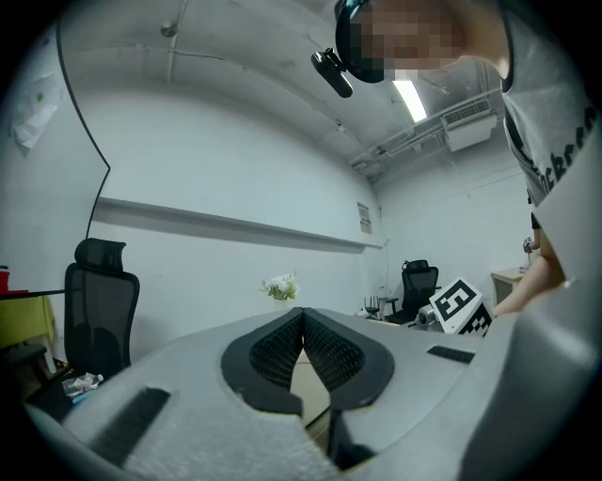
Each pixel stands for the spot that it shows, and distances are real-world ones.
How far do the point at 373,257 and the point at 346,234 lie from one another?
95.3cm

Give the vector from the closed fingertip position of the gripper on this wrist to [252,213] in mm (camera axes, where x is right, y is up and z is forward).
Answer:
(-429, 273, 1106)

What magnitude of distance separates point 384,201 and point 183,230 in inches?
133.78

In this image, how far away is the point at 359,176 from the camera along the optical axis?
2721mm

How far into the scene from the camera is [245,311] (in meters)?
1.13

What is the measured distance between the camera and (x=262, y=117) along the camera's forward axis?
150.9cm

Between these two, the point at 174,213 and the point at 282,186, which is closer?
the point at 174,213

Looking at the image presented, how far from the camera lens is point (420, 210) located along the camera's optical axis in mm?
2150

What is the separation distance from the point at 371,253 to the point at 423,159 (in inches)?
86.94

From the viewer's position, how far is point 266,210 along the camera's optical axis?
130.6 cm

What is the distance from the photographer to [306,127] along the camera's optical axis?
1.85 metres

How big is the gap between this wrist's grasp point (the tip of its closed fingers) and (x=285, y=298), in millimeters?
493

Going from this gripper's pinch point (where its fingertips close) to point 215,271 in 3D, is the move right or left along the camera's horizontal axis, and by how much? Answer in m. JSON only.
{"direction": "left", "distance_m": 0.703}

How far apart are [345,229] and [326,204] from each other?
0.47m

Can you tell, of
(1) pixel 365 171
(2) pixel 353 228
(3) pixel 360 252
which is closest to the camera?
(2) pixel 353 228

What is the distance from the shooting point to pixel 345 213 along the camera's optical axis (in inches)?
81.77

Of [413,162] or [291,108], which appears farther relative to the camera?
[413,162]

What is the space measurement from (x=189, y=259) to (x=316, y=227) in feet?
4.28

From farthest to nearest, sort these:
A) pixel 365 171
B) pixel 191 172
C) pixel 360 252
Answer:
pixel 365 171 → pixel 360 252 → pixel 191 172

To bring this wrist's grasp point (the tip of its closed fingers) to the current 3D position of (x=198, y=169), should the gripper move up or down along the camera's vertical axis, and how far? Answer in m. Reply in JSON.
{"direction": "up", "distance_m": 0.639}

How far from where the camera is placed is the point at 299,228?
1.50 m

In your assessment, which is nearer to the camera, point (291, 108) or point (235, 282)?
point (235, 282)

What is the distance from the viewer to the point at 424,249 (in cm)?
204.5

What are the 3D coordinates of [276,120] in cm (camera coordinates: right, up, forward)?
(-33.3, 164.8, 163.5)

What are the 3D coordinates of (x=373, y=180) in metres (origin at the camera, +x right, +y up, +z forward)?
(1.716, 1.339, 2.950)

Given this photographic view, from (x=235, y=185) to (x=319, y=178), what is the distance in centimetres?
115.6

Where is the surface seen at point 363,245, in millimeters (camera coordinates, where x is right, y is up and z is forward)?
(1109, -129, 2351)
